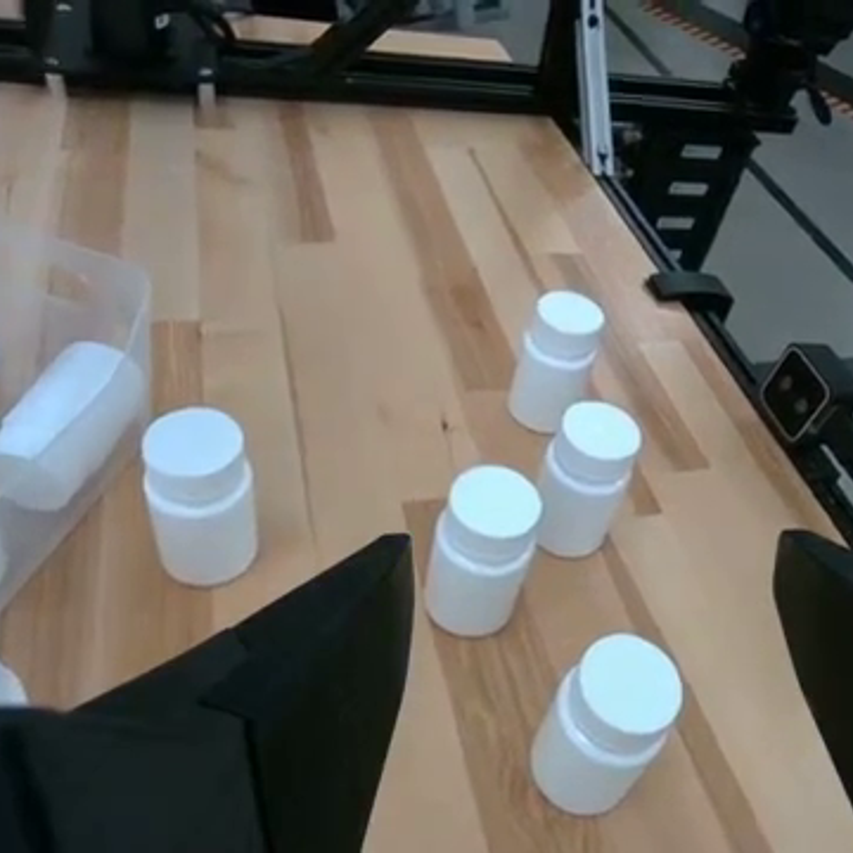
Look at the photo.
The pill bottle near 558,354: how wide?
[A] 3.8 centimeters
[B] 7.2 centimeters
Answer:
[A] 3.8 centimeters
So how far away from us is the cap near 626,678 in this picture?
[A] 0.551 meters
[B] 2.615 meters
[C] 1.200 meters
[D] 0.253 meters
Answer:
[D] 0.253 meters
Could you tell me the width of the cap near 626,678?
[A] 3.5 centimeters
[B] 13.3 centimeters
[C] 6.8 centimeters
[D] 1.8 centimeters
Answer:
[A] 3.5 centimeters
